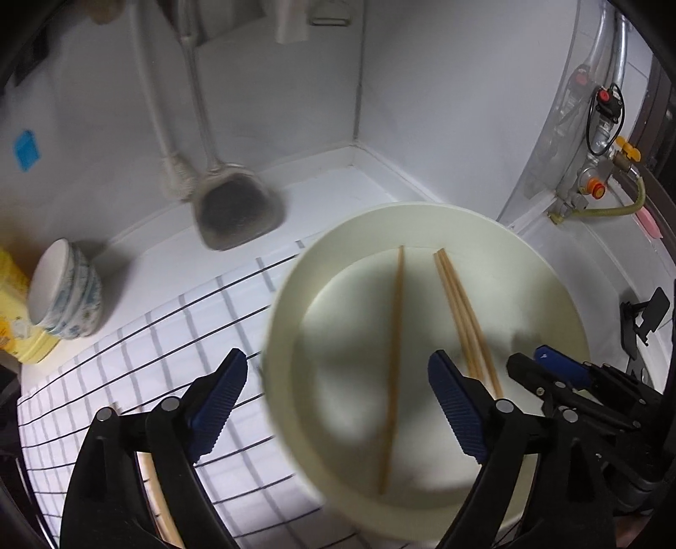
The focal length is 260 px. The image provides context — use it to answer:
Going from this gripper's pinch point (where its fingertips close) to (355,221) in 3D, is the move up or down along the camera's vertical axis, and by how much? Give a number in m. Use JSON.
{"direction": "up", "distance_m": 0.088}

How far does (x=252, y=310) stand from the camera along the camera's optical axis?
0.25 metres

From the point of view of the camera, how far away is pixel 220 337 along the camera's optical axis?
234 mm

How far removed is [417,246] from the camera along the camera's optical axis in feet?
0.90

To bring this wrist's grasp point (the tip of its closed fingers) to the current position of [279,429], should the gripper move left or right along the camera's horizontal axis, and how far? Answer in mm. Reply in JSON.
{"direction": "left", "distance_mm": 33}

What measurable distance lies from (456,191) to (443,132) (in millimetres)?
73

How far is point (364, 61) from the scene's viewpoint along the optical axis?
0.27m

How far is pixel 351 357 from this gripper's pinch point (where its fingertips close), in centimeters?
8.5

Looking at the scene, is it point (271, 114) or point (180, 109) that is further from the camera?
point (271, 114)

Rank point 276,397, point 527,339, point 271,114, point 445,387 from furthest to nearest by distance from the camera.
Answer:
point 271,114, point 527,339, point 276,397, point 445,387

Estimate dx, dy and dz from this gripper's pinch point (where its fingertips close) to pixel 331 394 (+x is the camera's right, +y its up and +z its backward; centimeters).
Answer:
(-0.5, -5.5, -6.2)

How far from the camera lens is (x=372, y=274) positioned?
25.5 centimetres

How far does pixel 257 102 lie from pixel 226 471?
0.40m

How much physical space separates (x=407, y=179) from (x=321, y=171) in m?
0.14

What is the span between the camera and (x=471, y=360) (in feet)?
0.68

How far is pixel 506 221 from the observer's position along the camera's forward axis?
0.26 m

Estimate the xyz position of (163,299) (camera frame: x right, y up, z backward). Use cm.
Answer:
(-21.0, -2.0, -26.0)

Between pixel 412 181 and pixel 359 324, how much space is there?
218 millimetres

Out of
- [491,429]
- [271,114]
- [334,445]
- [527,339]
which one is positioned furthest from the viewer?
[271,114]

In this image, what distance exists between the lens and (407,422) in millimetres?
181

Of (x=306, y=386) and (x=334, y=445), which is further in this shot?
(x=306, y=386)

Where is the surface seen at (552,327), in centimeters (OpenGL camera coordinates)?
(22.8, -4.8, -20.2)

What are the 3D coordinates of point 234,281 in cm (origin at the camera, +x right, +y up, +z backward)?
(-10.6, 0.1, -25.2)

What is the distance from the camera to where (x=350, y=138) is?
1.237 ft

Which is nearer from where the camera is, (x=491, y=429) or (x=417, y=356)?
(x=491, y=429)

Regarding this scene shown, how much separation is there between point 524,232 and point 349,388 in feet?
1.15

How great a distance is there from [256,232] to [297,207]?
75mm
